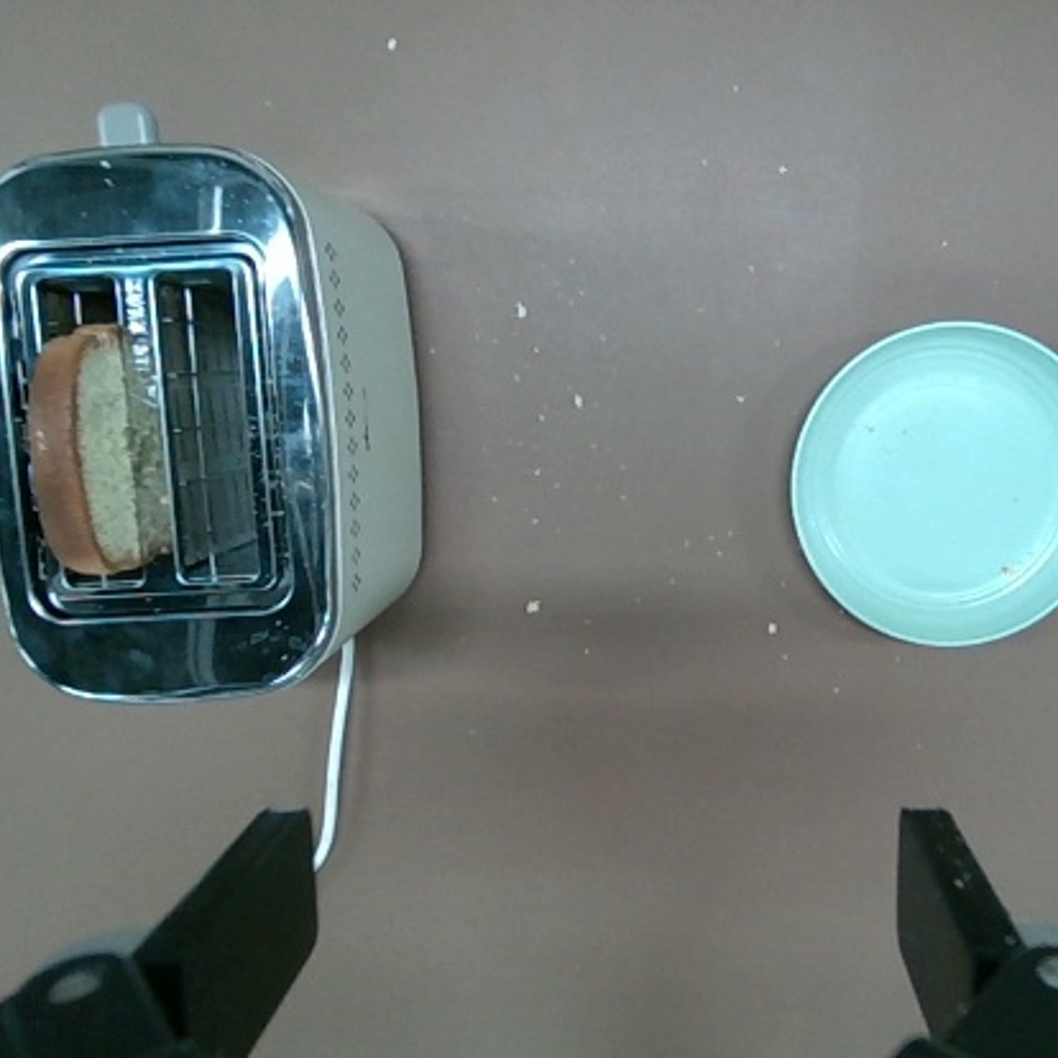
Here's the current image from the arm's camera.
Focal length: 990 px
Question: To grasp the bread at (93, 425), what opening width is needed in centimeters? Answer in JSON.
Answer: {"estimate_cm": 5.6}

Question: From the camera, how far is the blue plate at (957, 471) in centimeters? Answer in JSON.
Answer: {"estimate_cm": 61.2}

Question: Find the depth of the bread at (93, 425). Answer in centimeters. Answer in JSON.
Answer: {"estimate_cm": 40.0}

Question: How long is the bread at (93, 425) in centimeters? Answer in JSON.
Answer: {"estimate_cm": 10.0}

